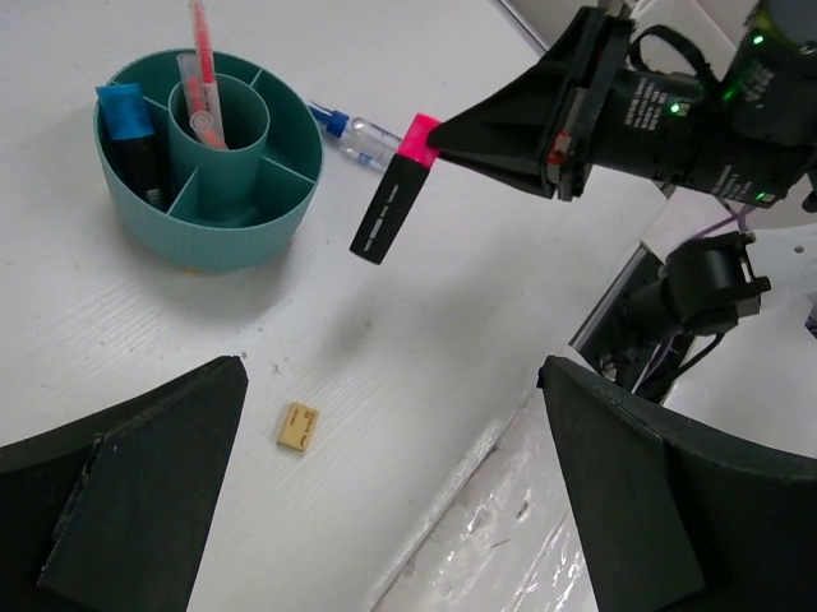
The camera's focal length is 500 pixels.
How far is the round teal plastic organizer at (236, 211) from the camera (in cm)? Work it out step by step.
Real size ≈ 15.6 cm
Opposite edges: (154, 251), (249, 63)
Size in pixels = √((249 - 154)² + (251 - 63)²) = 211 px
Depth = focal length · real size / size in pixels = 500 · 15.6 / 211 = 37.0 cm
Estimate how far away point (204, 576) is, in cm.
33.3
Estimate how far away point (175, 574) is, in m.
0.107
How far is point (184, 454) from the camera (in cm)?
11.1
